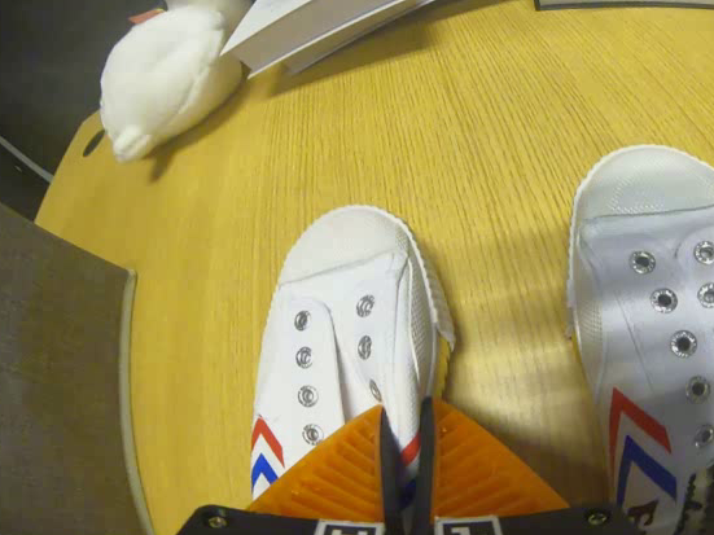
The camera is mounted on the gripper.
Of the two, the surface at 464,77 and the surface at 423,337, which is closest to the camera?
surface at 423,337
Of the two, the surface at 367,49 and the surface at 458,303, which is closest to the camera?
surface at 458,303
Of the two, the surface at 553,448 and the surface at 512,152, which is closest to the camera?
surface at 553,448
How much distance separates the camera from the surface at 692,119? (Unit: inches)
6.7
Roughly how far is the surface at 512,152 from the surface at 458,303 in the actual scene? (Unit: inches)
4.1
